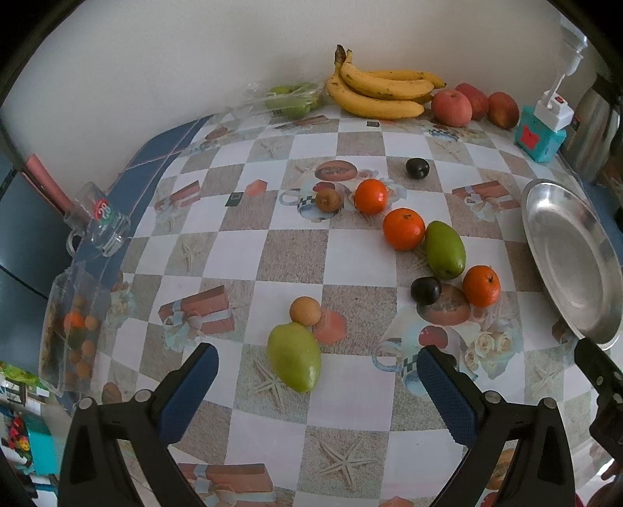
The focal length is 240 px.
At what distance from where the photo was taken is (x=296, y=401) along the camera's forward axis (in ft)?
0.575

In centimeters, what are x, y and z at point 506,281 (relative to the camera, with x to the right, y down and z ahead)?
(19.3, 0.7, 18.6)

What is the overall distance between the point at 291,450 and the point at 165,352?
162 millimetres

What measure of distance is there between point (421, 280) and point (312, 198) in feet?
0.510

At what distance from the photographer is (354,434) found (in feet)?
0.512

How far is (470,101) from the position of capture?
0.930 ft

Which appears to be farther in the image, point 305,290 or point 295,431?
point 305,290

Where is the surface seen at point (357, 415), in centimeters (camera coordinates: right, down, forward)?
(3.3, 11.1, 16.3)

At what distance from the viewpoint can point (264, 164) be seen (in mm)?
311

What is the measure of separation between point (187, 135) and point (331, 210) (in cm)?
44.7

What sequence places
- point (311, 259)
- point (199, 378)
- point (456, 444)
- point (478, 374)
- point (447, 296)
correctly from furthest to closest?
point (311, 259), point (447, 296), point (478, 374), point (456, 444), point (199, 378)

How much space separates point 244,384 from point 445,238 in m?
0.215

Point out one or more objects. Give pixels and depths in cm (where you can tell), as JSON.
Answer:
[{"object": "green mango", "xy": [294, 356], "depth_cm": 16.0}, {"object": "brown kiwi-like fruit", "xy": [328, 200], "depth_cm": 23.5}, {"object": "small tan fruit", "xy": [305, 310], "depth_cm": 18.8}, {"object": "glass mug", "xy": [99, 218]}]

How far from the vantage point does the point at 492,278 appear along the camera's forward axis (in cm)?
16.2

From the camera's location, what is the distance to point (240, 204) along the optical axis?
28.3 cm

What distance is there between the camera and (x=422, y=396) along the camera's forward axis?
16.0 cm

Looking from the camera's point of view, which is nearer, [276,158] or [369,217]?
[369,217]

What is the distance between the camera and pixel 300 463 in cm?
14.9
